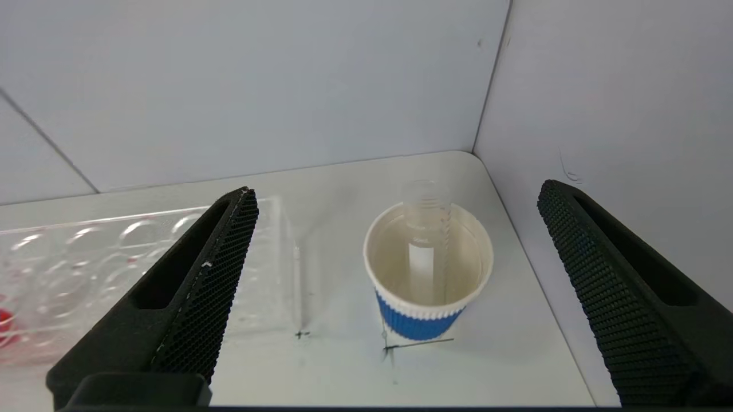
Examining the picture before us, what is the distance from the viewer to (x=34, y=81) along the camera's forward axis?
0.925 ft

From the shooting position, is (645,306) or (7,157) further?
(7,157)

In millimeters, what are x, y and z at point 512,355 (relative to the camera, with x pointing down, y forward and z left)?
(107, 274, -106)

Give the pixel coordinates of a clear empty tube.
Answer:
(427, 240)

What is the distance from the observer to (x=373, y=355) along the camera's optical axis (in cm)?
27.7

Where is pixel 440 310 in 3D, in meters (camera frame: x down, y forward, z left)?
(0.056, 0.210, -0.040)

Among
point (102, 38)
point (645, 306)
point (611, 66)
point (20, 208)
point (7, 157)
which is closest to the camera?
point (645, 306)

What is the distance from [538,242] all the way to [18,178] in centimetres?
48.0

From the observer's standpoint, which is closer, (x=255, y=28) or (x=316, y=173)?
(x=255, y=28)

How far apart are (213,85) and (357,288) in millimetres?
205

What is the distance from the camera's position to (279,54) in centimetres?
29.4

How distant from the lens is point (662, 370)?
7.1cm

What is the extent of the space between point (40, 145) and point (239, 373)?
26.9 centimetres

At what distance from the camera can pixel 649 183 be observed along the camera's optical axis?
18.6 centimetres

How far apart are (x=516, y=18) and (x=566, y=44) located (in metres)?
0.068

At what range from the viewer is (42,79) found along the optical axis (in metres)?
0.282

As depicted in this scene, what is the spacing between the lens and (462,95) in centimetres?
35.2

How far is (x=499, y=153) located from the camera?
1.146 feet
